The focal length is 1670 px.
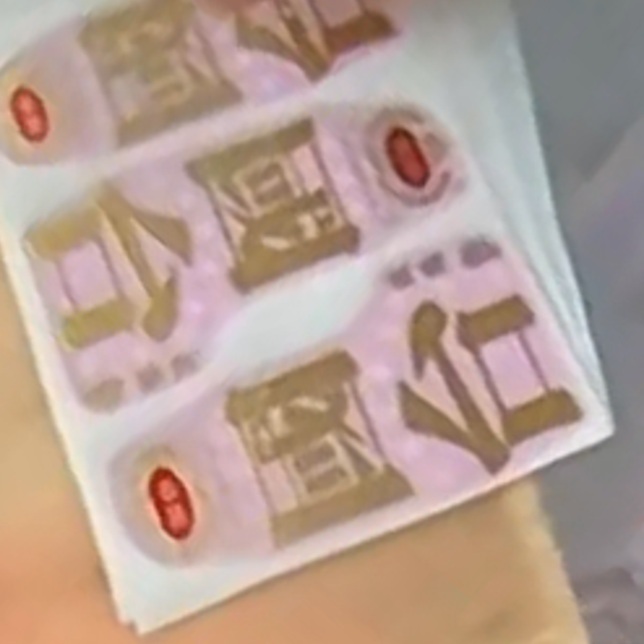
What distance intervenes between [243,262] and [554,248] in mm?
60

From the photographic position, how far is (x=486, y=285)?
31.9cm

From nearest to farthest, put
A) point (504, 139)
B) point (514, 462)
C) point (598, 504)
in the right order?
1. point (514, 462)
2. point (504, 139)
3. point (598, 504)

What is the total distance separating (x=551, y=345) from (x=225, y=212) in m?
0.07

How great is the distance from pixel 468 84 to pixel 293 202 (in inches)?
1.72

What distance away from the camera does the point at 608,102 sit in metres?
0.99

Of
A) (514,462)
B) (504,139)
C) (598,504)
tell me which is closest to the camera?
(514,462)

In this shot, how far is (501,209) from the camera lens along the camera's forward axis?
32.6 centimetres

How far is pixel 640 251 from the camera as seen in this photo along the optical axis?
0.97m

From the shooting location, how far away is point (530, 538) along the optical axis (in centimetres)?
29.8

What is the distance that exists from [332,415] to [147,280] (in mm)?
48

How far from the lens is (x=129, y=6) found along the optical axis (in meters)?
0.36

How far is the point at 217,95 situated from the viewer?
13.60 inches

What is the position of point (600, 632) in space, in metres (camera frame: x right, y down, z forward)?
(0.154, 0.171, 0.907)

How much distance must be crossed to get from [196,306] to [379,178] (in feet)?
0.14

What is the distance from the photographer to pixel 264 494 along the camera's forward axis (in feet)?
1.01

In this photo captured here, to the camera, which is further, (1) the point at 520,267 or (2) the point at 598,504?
(2) the point at 598,504

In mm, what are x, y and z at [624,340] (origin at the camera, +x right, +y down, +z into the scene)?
(173, 10, 950)

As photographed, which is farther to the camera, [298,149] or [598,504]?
[598,504]

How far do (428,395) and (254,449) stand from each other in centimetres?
3.4

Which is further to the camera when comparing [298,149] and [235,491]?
[298,149]

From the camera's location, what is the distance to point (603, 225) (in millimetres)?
971

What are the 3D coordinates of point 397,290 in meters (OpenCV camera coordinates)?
(0.015, -0.006, 0.321)
